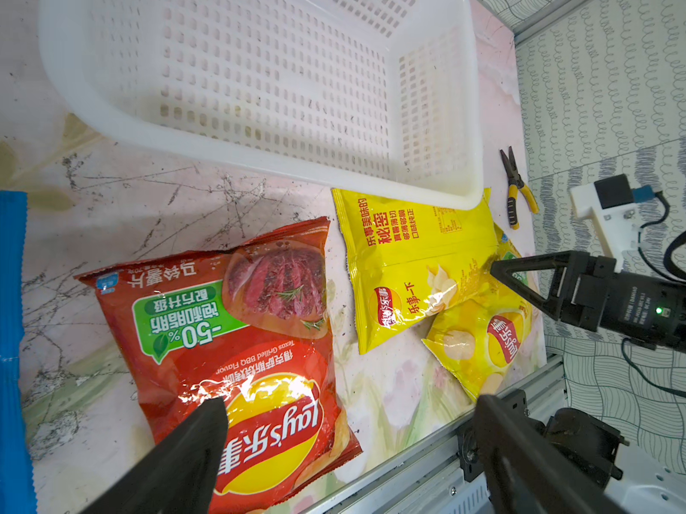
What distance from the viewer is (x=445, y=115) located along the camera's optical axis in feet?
1.14

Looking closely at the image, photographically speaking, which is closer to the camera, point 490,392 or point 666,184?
point 490,392

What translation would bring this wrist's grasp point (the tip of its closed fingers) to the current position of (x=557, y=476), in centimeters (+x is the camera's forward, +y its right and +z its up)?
(-3.4, 4.3, 0.4)

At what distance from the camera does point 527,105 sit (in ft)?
2.24

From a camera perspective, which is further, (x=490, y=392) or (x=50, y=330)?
(x=490, y=392)

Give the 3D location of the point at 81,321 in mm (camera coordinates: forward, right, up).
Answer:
(207, -181, -42)

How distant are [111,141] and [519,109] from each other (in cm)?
73.3

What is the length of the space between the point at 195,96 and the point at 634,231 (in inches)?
17.18

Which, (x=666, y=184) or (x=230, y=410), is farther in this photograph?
(x=666, y=184)

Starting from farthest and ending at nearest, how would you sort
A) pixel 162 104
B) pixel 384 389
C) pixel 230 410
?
pixel 384 389 > pixel 162 104 > pixel 230 410

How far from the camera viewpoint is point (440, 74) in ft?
1.16

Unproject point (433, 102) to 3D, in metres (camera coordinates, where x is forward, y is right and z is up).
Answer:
(0.357, 0.114, 0.183)

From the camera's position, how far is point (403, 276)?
1.032 ft

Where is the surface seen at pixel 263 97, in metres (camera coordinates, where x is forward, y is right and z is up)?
(0.287, -0.079, 0.149)

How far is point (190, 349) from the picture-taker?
18.3cm

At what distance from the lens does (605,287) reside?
25.8 centimetres

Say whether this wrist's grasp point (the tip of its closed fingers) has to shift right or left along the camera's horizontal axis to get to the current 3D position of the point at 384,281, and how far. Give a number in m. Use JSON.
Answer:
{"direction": "right", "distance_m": 0.041}

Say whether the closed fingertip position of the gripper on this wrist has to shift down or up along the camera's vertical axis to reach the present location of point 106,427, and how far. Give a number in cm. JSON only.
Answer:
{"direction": "down", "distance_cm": 6.3}

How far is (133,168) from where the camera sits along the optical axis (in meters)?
0.23

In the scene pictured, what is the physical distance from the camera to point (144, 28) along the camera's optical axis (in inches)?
9.34

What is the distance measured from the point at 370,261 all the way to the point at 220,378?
17.8 centimetres

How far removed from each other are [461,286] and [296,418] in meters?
0.24

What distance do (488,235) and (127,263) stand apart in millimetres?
384

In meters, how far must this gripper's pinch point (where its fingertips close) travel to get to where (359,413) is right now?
0.26

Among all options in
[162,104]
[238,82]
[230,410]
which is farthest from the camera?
[238,82]

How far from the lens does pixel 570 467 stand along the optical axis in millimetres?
64

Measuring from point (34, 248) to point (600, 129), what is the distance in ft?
2.81
